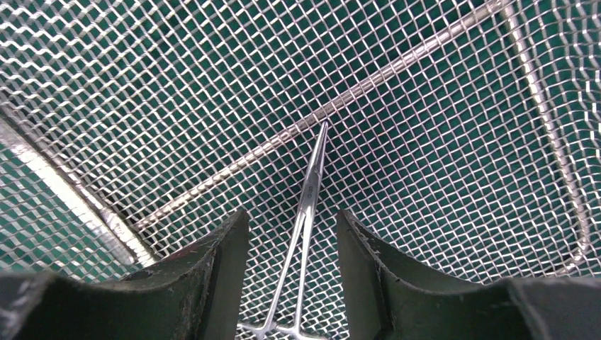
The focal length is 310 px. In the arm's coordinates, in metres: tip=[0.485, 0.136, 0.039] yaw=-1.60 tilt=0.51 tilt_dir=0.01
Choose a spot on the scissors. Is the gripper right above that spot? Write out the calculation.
Scissors: at (310, 194)
Going straight down, the gripper lands at: (293, 205)
Error right in the picture ≈ 0.009 m
Error up in the picture ≈ 0.007 m
Picture right, in the arm's axes = (cos(yaw), sin(yaw)) = (cos(-1.60), sin(-1.60)) = (-0.029, -1.000)
Picture up, in the arm's axes = (-sin(yaw), cos(yaw)) = (1.000, -0.029)
Move = error right × picture right + error up × picture up = 0.009 × (-0.029, -1.000) + 0.007 × (1.000, -0.029) = (0.007, -0.009) m
New position = tip + move = (0.485, 0.136) + (0.007, -0.009) = (0.492, 0.127) m
Length of the move = √(0.007² + (-0.009)²) = 0.011 m
Lined up (within 0.02 m)? 0.011 < 0.02, so yes
